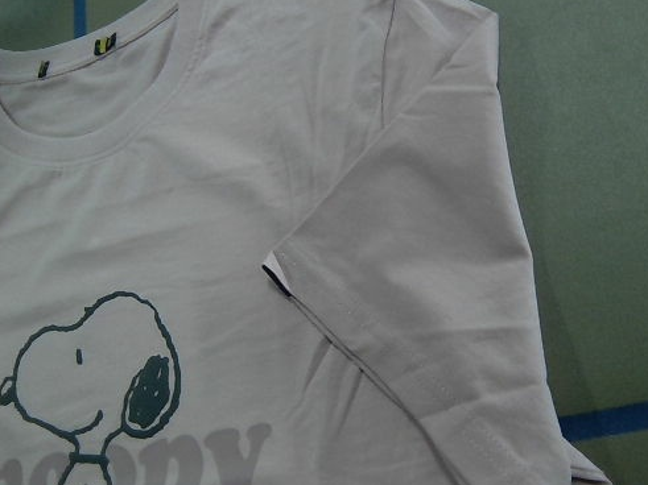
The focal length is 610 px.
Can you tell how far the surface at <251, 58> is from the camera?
345 mm.

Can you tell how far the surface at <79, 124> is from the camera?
385 mm.

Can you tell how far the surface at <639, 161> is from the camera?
249 mm.

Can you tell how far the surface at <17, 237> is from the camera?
380 mm.

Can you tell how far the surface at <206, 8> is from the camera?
367 mm.

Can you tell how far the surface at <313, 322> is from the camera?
287 mm.

